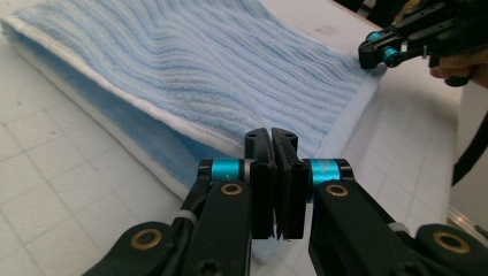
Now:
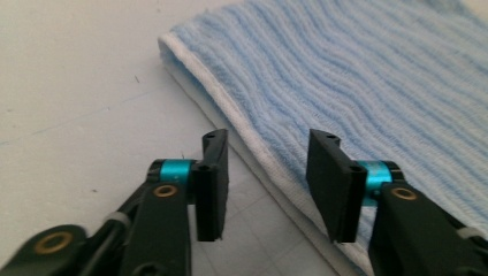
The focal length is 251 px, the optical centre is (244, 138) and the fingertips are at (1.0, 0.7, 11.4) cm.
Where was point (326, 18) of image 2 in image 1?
[159, 13]
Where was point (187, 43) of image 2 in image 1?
[27, 21]
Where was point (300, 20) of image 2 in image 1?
[137, 8]
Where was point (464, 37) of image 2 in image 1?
[264, 30]
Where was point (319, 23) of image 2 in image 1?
[153, 15]
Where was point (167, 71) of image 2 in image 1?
[17, 54]
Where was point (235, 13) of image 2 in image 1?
[74, 2]
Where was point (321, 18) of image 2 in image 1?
[155, 12]
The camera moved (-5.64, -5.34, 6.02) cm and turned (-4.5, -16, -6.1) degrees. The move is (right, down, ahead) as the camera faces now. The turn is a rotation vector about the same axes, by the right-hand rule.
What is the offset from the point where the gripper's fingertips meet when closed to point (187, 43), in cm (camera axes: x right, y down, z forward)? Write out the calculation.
Match in image 1: (27, 21)
Lens distortion: small
Corrected for the turn = (27, 21) rotated by (4.5, 16, 6.1) degrees = (134, 2)
Shift in x = 134 - 187 = -53 px
Pixels from centre = 134 - 244 = -110 px
Depth = (focal length * move right - pixels from centre * move ahead) / shift = (251 * (-5.64) - (-110) * 6.02) / (-53) = (-1415.64 - (-662.2)) / (-53) = -753.44 / (-53) = 14.2 cm
Right of the camera = (x - centre x) * depth / focal length = (187 - 244) * 14.2 / 251 = -3.2 cm
Down from the camera = (y - centre y) * depth / focal length = (43 - 138) * 14.2 / 251 = -5.4 cm
Offset = (right, down, depth) - fingertips = (-3.2, -5.4, 14.2) - (1.0, 0.7, 11.4) = (-4.2, -6.1, 2.8) cm
Between the fingers? no
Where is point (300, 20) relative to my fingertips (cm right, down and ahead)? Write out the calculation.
Match in image 1: (137, 8)
Lens distortion: small
Corrected for the turn = (137, 8) rotated by (4.5, 16, 6.1) degrees = (224, -15)
Shift in x = 224 - 300 = -76 px
Pixels from centre = 224 - 244 = -20 px
Depth = (focal length * move right - pixels from centre * move ahead) / shift = (251 * (-5.64) - (-20) * 6.02) / (-76) = (-1415.64 - (-120.4)) / (-76) = -1295.24 / (-76) = 17.0 cm
Right of the camera = (x - centre x) * depth / focal length = (300 - 244) * 17.0 / 251 = 3.8 cm
Down from the camera = (y - centre y) * depth / focal length = (20 - 138) * 17.0 / 251 = -8.0 cm
Offset = (right, down, depth) - fingertips = (3.8, -8.0, 17.0) - (1.0, 0.7, 11.4) = (2.8, -8.7, 5.6) cm
Between the fingers? no
